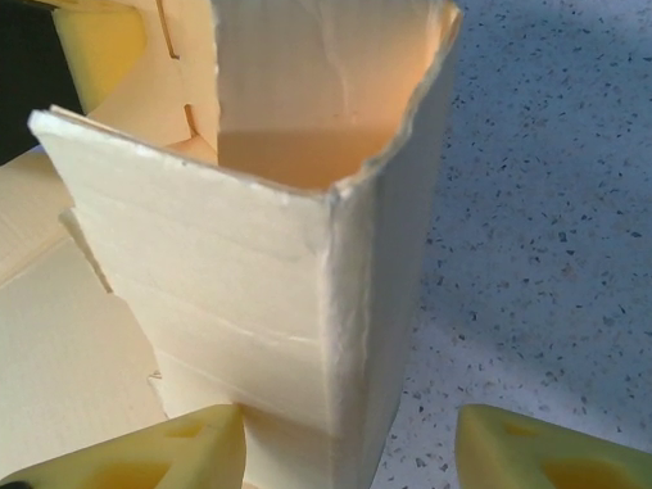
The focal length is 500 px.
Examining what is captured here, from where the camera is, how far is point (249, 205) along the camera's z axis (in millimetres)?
55

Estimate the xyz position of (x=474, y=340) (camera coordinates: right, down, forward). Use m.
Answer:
(0.064, 0.041, 0.214)

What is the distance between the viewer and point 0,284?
21.2 centimetres

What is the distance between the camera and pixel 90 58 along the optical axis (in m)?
0.166

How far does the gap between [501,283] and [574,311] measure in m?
0.031

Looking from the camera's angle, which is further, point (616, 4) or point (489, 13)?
point (489, 13)

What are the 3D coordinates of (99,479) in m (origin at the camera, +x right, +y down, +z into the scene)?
(-0.032, 0.033, 0.071)

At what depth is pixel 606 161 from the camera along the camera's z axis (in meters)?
0.220

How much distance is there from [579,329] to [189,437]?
17.3cm

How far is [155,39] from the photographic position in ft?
0.622

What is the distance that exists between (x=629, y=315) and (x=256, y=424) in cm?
16.8

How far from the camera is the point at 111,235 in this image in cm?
7.1

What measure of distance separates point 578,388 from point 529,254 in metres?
0.059

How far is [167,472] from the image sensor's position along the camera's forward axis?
0.224ft

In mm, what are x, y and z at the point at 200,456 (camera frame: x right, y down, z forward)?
(-18, 30, 72)

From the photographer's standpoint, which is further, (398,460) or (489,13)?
(489,13)

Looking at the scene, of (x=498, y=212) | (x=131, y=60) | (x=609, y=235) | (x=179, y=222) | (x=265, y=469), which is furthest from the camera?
(x=498, y=212)

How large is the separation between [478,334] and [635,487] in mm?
156

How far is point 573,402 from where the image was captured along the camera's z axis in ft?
0.626

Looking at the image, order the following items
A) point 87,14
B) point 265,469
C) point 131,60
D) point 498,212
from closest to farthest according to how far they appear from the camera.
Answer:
point 265,469 → point 87,14 → point 131,60 → point 498,212

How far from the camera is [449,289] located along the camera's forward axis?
227 mm

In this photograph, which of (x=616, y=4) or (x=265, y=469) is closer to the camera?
(x=265, y=469)

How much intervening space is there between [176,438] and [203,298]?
2.3cm
